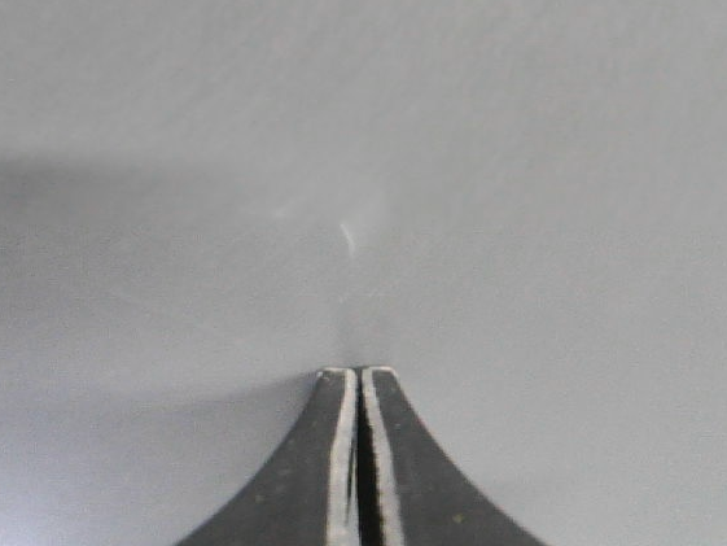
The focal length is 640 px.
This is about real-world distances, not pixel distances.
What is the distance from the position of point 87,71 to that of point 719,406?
0.147 metres

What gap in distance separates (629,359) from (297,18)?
0.303ft

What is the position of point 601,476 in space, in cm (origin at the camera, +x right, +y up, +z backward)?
(5.5, -4.7, -15.0)

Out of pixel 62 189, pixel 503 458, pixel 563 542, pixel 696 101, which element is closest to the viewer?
pixel 62 189

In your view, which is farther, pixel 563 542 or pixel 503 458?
pixel 563 542

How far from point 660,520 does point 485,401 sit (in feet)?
0.251

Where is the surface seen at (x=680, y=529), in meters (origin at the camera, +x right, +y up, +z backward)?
(0.084, -0.068, -0.173)

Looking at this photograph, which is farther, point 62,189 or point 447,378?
point 447,378

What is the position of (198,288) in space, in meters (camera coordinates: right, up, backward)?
(-0.027, -0.003, -0.104)

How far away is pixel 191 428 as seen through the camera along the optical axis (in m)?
0.118

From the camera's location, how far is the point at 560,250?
0.116 meters

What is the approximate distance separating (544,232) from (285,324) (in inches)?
1.97

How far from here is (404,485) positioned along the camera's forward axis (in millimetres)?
79

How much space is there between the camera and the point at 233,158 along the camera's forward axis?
96 millimetres

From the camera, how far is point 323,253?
107 mm

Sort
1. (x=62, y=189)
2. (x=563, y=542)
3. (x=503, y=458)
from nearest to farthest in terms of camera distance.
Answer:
(x=62, y=189) < (x=503, y=458) < (x=563, y=542)

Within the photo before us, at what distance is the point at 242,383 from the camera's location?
4.55 inches

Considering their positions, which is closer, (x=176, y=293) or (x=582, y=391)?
(x=176, y=293)

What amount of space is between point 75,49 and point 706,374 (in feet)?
0.447

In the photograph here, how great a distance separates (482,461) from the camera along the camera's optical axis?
13.6cm

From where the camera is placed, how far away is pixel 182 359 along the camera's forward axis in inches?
4.33

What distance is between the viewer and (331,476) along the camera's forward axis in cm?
8.1

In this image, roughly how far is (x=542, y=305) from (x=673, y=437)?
2.29 inches
